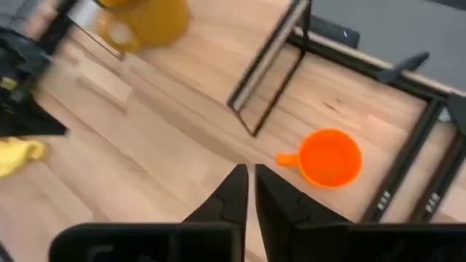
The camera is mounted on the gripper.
A grasp on the orange mug @ [328, 159] requires a jaw opening of about 85 millimeters.
Between the orange mug @ [328, 159] and the yellow cloth, the one more in the foreground is the orange mug.
